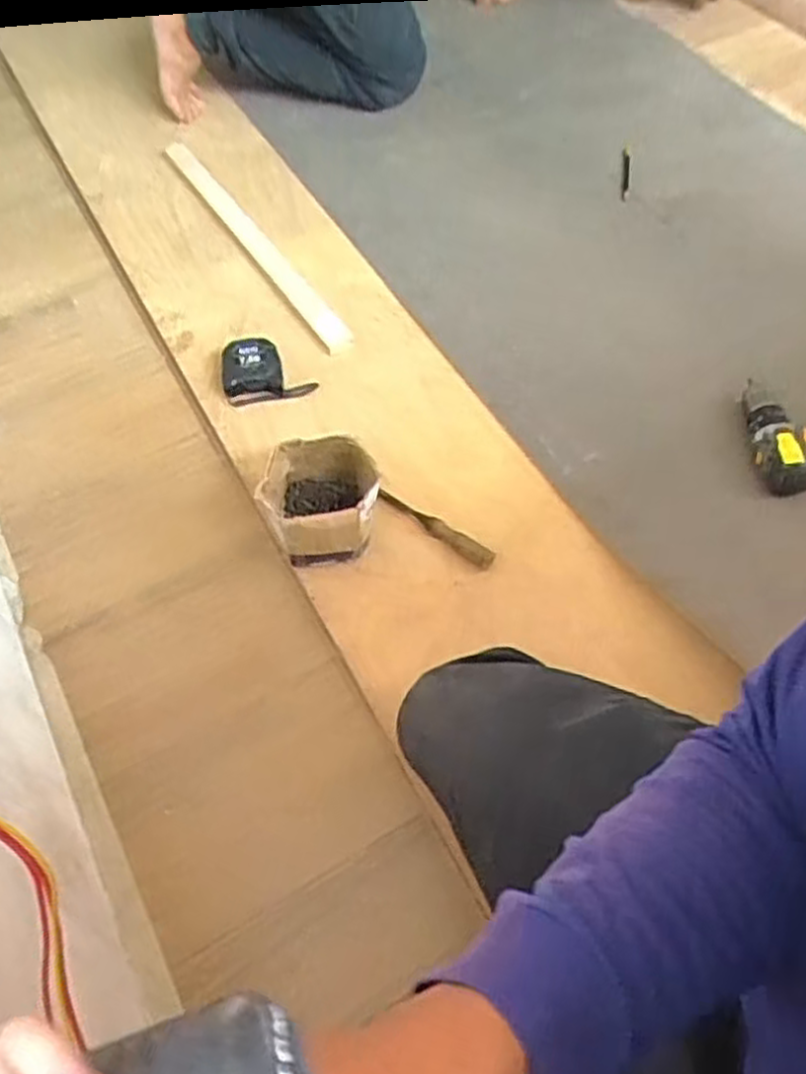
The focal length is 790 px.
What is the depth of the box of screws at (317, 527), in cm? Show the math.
Endpoints: (321, 437), (320, 563)
Physical size ≈ 14.9 cm
Size in the image = √((321 − 320)² + (563 − 437)²) = 126 px
Depth = focal length × physical size / size in the image = 790 × 14.9 / 126 = 93.4 cm
